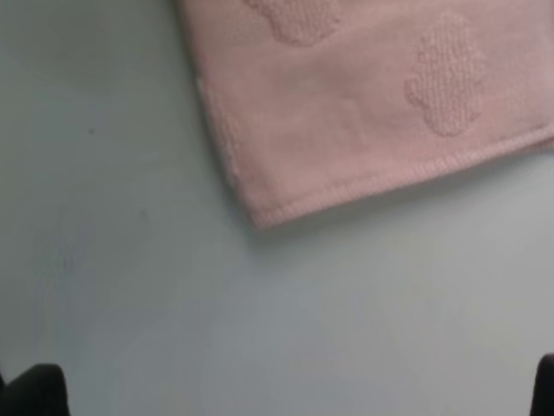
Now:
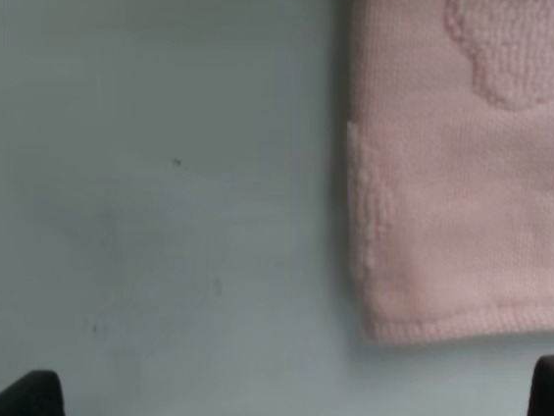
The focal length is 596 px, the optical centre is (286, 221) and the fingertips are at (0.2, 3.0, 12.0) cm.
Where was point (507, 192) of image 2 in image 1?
[320, 104]
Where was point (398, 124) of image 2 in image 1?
[229, 72]
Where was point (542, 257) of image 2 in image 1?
[357, 145]
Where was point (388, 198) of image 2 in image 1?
[235, 124]
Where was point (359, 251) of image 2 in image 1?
[226, 165]
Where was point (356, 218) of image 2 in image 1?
[218, 143]
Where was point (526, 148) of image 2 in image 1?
[323, 71]
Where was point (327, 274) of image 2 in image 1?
[215, 190]
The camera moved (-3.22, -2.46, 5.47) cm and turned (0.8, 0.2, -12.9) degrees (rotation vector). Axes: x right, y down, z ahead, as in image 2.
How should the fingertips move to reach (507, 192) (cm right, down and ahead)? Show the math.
Same point in image 1: (320, 104)
Lens distortion: small
Corrected for the turn = (320, 104) rotated by (-0.8, -0.2, 12.9) degrees = (342, 123)
Disparity in x = 342 − 507 = -165 px
Pixels from centre = 342 − 286 = 56 px
Depth = (focal length × move right − pixels from centre × move ahead) ÷ disparity = (596 × (-3.22) − 56 × 5.47) ÷ (-165) = (-1919.12 − 306.32) ÷ (-165) = -2225.44 ÷ (-165) = 13.5 cm
Right of the camera = (x − centre x) × depth ÷ focal length = (507 − 286) × 13.5 ÷ 596 = 5.0 cm
Down from the camera = (y − centre y) × depth ÷ focal length = (192 − 221) × 13.5 ÷ 596 = -0.7 cm
Offset = (right, down, depth) − fingertips = (5.0, -0.7, 13.5) − (0.2, 3.0, 12.0) = (4.8, -3.7, 1.5) cm
Between the fingers? no
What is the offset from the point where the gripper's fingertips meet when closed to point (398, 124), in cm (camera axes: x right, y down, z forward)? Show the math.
Same point in image 1: (229, 72)
Lens distortion: small
Corrected for the turn = (229, 72) rotated by (-0.8, -0.2, 12.9) degrees = (261, 72)
Disparity in x = 261 − 398 = -137 px
Pixels from centre = 261 − 286 = -25 px
Depth = (focal length × move right − pixels from centre × move ahead) ÷ disparity = (596 × (-3.22) − (-25) × 5.47) ÷ (-137) = (-1919.12 − (-136.75)) ÷ (-137) = -1782.37 ÷ (-137) = 13.0 cm
Right of the camera = (x − centre x) × depth ÷ focal length = (398 − 286) × 13.0 ÷ 596 = 2.4 cm
Down from the camera = (y − centre y) × depth ÷ focal length = (124 − 221) × 13.0 ÷ 596 = -2.1 cm
Offset = (right, down, depth) − fingertips = (2.4, -2.1, 13.0) − (0.2, 3.0, 12.0) = (2.2, -5.1, 1.0) cm
Between the fingers? no
